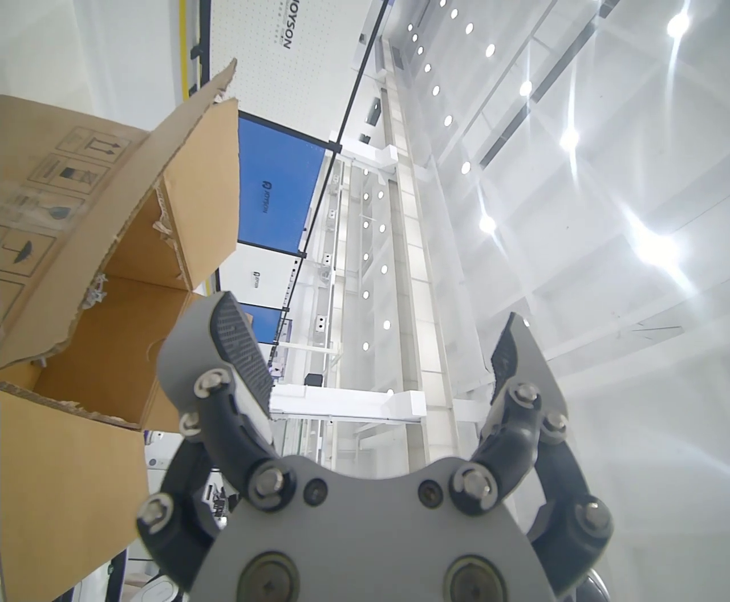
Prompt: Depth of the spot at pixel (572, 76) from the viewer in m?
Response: 3.76

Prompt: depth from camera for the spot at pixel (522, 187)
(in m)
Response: 4.47

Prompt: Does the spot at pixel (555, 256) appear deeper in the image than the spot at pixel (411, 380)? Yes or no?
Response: No

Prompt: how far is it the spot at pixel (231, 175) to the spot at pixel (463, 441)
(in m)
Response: 5.48

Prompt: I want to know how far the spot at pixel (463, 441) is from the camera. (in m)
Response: 4.79

